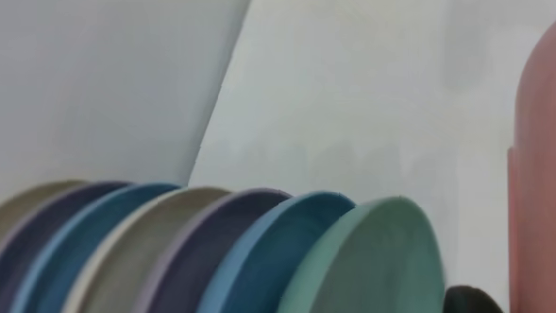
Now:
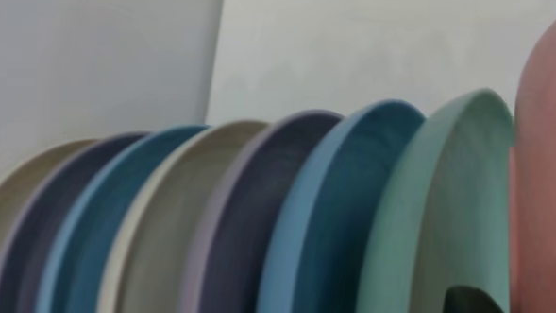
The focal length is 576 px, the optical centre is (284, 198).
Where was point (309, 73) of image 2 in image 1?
[285, 150]
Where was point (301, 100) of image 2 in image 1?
[274, 172]
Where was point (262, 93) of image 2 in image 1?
[243, 160]
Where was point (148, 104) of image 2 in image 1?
[140, 153]
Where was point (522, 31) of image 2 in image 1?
[465, 147]
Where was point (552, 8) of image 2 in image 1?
[492, 132]
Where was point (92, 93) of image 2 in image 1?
[93, 136]
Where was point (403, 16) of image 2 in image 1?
[371, 117]
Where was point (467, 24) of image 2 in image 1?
[422, 132]
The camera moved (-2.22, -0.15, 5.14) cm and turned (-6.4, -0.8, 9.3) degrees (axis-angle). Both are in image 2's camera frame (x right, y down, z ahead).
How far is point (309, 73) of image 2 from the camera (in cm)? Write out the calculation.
Match in image 1: (285, 150)
Lens distortion: small
With the camera's turn undone = (285, 150) rotated by (6.4, 0.8, -9.3) degrees = (280, 84)
Shift in x = 280 − 309 = -29 px
Pixels from centre = 280 − 284 = -4 px
Depth = (focal length × move right − pixels from centre × move ahead) / shift = (576 × (-2.22) − (-4) × 5.14) / (-29) = (-1278.72 − (-20.56)) / (-29) = -1258.16 / (-29) = 43.4 cm
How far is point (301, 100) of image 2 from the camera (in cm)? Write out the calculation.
Match in image 1: (274, 172)
Lens distortion: small
With the camera's turn undone = (274, 172) rotated by (6.4, 0.8, -9.3) degrees = (273, 109)
Shift in x = 273 − 301 = -28 px
Pixels from centre = 273 − 284 = -11 px
Depth = (focal length × move right − pixels from centre × move ahead) / shift = (576 × (-2.22) − (-11) × 5.14) / (-28) = (-1278.72 − (-56.54)) / (-28) = -1222.18 / (-28) = 43.6 cm
